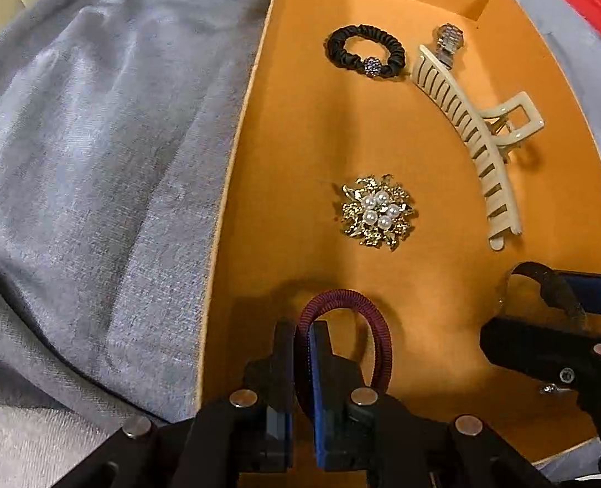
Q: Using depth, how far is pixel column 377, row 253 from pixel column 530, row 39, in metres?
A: That's roughly 0.22 m.
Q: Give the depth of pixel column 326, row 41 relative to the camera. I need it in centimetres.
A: 21 cm, roughly.
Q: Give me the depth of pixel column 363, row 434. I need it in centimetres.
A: It's roughly 7 cm from the lens.
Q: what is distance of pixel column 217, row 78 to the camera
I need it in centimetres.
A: It's roughly 19 cm from the lens.
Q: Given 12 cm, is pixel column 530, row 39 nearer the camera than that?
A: No.
